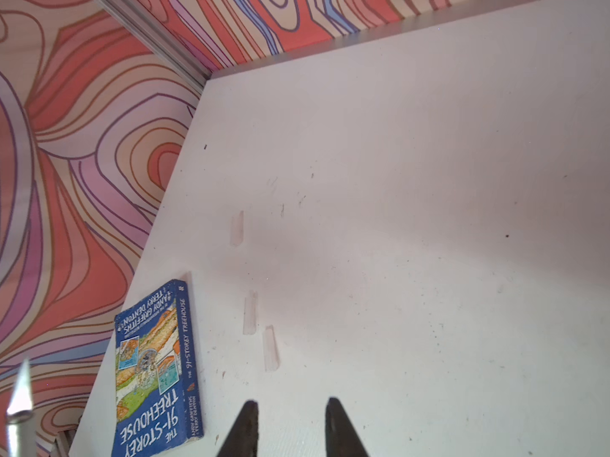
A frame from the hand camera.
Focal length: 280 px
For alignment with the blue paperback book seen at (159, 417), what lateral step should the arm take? 16.6 cm to the left
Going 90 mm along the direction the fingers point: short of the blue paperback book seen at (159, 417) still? yes
